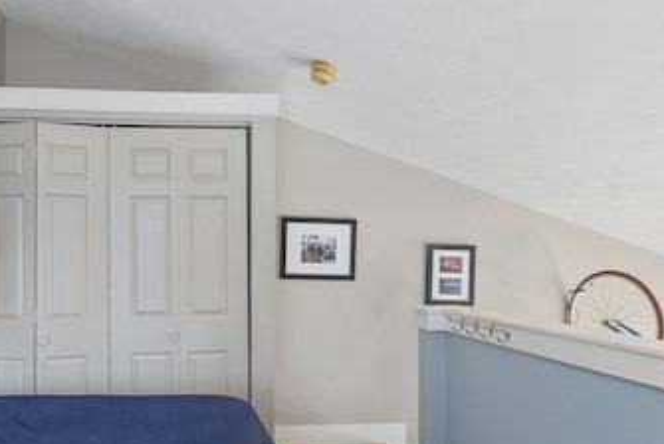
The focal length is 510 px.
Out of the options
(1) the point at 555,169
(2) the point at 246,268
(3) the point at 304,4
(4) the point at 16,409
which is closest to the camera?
(4) the point at 16,409

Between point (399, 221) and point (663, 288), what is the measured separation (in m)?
1.90

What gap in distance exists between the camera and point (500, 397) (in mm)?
2262

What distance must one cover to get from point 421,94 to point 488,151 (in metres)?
0.68

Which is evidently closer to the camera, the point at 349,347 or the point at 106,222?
the point at 106,222

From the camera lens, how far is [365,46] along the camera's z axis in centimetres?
239

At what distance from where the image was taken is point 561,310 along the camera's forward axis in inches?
158

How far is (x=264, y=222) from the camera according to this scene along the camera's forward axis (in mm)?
2659

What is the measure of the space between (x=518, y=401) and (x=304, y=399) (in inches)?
62.8

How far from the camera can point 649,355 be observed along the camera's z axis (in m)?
1.64

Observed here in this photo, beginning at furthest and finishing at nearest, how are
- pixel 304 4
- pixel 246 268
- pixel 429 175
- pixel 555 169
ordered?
pixel 429 175, pixel 555 169, pixel 246 268, pixel 304 4

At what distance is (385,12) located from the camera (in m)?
2.11

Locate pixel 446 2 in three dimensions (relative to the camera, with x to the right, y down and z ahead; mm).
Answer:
(355, -740, 1958)

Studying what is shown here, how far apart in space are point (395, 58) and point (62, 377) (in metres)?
2.17

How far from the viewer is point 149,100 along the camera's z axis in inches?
98.5

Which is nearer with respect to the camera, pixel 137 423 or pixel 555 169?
pixel 137 423

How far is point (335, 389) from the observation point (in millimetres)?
3467

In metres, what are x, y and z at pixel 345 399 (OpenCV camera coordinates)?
(0.06, 1.20, 3.48)

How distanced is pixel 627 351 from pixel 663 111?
1.00 m

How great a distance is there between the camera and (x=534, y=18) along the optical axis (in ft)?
6.29

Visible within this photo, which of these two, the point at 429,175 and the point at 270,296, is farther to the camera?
the point at 429,175

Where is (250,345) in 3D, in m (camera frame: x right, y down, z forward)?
(-0.44, 0.65, 2.60)

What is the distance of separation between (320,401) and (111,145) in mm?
2128
